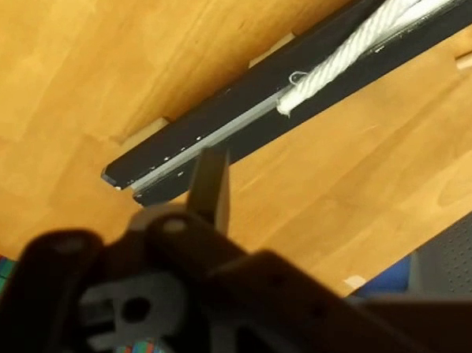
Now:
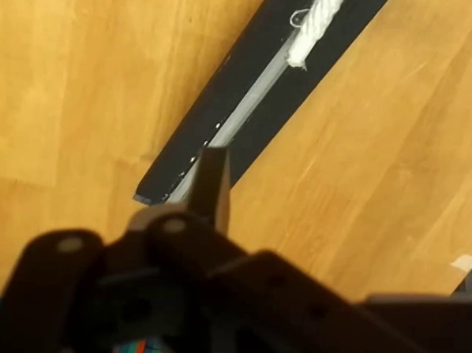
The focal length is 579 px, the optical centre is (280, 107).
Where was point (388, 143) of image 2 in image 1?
[326, 177]
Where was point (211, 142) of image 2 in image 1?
[189, 148]
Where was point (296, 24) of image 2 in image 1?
[293, 81]
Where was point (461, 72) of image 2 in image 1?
[401, 139]
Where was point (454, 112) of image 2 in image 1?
[386, 167]
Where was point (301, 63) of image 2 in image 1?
[287, 112]
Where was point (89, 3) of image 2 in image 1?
[112, 3]
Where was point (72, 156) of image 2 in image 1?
[45, 120]
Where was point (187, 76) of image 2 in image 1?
[177, 83]
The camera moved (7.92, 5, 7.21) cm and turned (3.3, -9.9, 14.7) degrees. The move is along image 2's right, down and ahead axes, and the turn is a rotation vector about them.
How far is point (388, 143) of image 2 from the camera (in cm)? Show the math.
Same point in image 1: (326, 177)
Lens distortion: small
Without the rotation = (326, 177) rotated by (-3.3, 9.9, -14.7) degrees = (450, 186)
Parallax in x = 450 - 388 = 62 px
Pixels from centre = 450 - 280 = 170 px
Depth = (focal length * move right - pixels from centre * move ahead) / parallax = (579 * 7.92 - 170 * 7.21) / 62 = (4585.68 - 1225.7) / 62 = 3359.98 / 62 = 54.2 cm
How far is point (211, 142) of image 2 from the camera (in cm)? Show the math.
Same point in image 1: (189, 148)
Lens distortion: small
Without the rotation = (189, 148) rotated by (-3.3, 9.9, -14.7) degrees = (306, 190)
Parallax in x = 306 - 211 = 95 px
Pixels from centre = 306 - 280 = 26 px
Depth = (focal length * move right - pixels from centre * move ahead) / parallax = (579 * 7.92 - 26 * 7.21) / 95 = (4585.68 - 187.46) / 95 = 4398.22 / 95 = 46.3 cm
